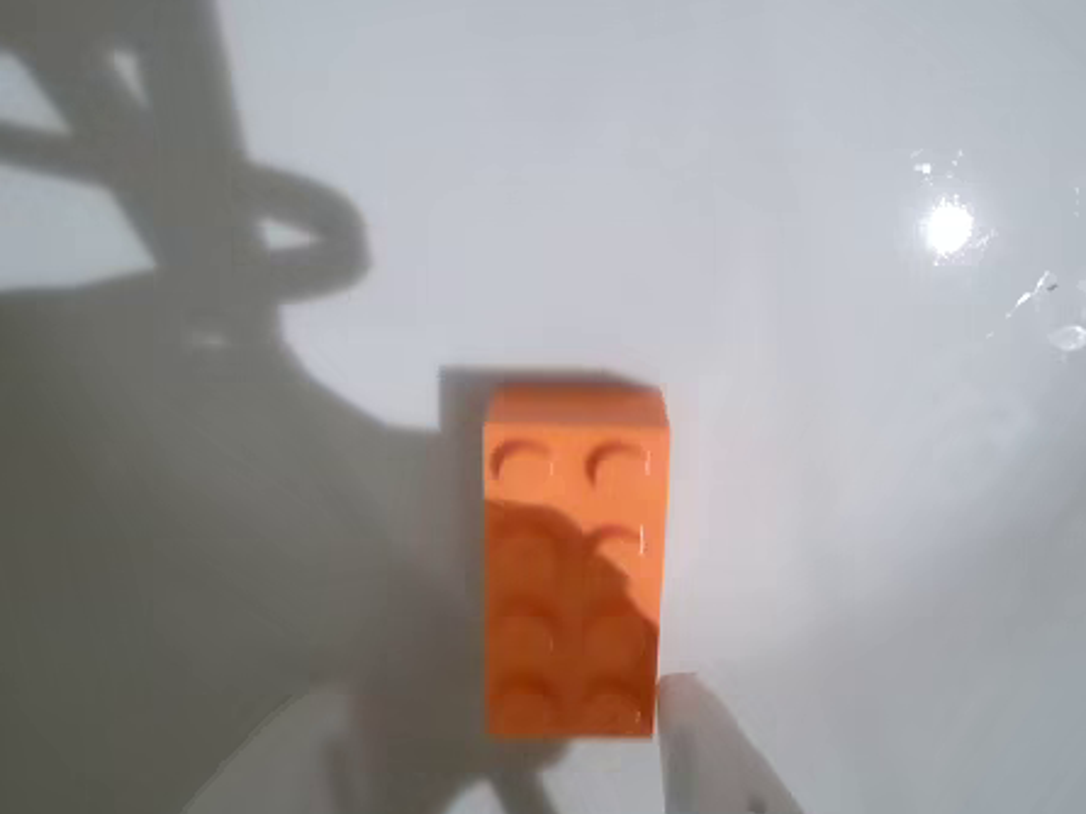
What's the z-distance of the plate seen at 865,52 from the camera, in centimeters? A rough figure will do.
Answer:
Roughly 8 cm from the viewpoint.
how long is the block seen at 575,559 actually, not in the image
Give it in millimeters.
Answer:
Probably 38 mm.
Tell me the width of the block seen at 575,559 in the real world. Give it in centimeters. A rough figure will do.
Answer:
2 cm wide.
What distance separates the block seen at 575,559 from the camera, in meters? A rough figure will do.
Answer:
Close to 0.09 m.
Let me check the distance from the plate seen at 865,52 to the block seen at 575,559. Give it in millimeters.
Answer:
Estimated: 57 mm.
